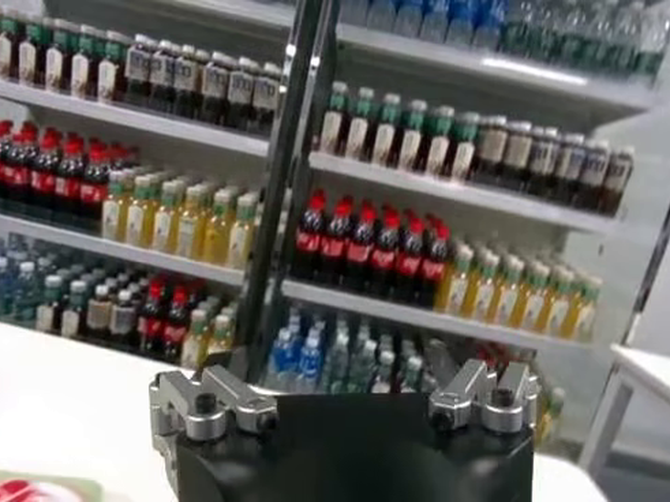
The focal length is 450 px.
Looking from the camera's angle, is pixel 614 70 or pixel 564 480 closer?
pixel 564 480

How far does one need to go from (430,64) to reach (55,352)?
44.14 inches

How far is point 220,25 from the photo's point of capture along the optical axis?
131.2cm

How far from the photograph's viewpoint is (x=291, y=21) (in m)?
1.169

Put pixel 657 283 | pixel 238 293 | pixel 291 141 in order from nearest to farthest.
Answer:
pixel 291 141, pixel 238 293, pixel 657 283

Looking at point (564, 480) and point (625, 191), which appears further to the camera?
point (625, 191)

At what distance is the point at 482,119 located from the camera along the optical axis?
4.022ft

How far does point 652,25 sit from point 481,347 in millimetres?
1001

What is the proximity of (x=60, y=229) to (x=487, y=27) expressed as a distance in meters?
1.278

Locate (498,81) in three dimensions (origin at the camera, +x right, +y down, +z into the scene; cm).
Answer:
(45.9, -47.7, 125.9)

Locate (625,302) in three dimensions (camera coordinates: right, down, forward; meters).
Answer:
(0.772, 0.136, 1.191)

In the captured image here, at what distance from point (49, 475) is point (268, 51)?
1.317 metres

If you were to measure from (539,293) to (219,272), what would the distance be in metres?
0.898

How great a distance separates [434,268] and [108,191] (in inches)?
36.84

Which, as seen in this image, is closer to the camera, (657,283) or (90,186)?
(90,186)

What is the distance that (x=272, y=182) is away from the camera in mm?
1111

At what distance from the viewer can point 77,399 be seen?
441mm

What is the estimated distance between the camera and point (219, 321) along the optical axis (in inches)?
50.22

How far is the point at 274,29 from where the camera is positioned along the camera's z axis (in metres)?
1.252

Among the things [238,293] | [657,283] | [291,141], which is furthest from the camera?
[657,283]

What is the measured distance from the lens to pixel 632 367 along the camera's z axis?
3.373 feet

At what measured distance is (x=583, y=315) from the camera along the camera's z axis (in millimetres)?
1263

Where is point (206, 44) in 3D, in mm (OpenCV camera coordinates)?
(-411, -660, 1418)
